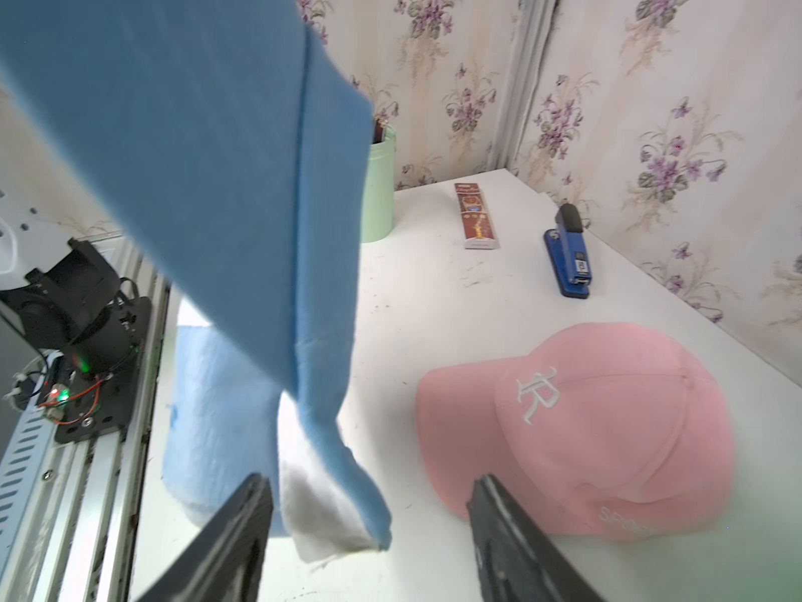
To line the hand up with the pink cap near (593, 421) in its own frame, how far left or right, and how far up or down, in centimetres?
You'd move 17.7 centimetres right and 11.0 centimetres down.
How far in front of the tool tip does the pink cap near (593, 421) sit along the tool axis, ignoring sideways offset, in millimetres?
Roughly 136 millimetres.
